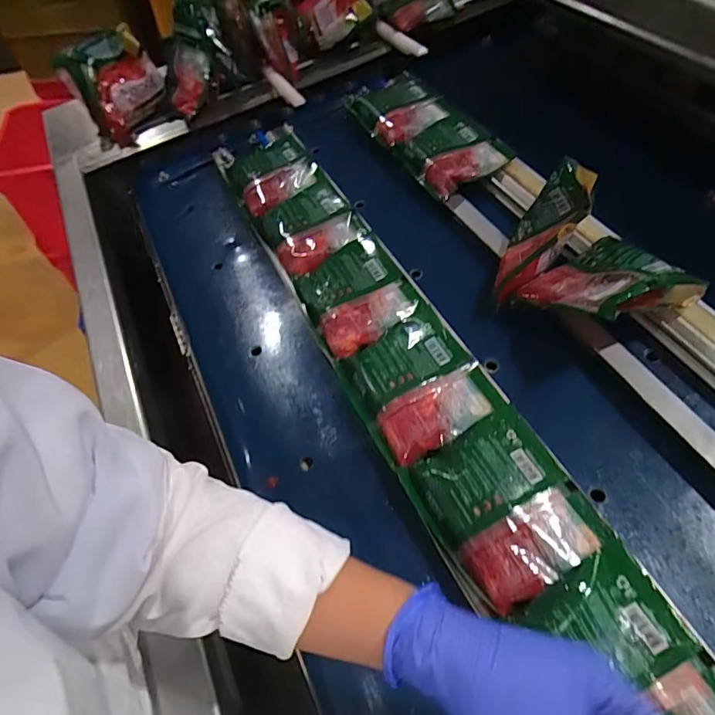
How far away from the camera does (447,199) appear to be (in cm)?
65.8

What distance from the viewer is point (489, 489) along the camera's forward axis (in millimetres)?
410

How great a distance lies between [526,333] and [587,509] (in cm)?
19.4

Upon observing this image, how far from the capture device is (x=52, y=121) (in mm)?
923

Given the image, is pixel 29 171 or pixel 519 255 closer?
pixel 519 255

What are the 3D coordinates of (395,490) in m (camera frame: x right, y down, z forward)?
(0.036, 0.125, 0.452)

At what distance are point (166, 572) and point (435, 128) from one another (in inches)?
27.64

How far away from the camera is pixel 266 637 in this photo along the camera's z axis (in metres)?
0.270

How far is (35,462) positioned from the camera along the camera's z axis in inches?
8.49

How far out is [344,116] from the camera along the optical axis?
82.8 centimetres

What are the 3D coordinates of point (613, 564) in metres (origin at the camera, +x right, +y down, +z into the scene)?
(0.199, 0.160, 0.373)

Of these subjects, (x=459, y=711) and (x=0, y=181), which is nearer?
(x=459, y=711)

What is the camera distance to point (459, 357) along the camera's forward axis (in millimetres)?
499

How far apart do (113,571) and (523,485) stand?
0.315 metres

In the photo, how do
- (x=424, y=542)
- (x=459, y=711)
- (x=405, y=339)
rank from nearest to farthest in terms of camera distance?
1. (x=459, y=711)
2. (x=424, y=542)
3. (x=405, y=339)

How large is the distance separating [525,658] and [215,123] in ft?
2.894

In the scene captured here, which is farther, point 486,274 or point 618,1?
point 618,1

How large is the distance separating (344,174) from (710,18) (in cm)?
128.1

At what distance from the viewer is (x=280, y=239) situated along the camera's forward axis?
65.0cm

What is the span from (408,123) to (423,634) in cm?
71.2

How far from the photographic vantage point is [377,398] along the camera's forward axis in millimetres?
482

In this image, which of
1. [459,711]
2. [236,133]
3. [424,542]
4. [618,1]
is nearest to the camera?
[459,711]

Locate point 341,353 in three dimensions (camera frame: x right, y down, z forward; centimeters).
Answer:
(-1.8, -0.5, 53.6)
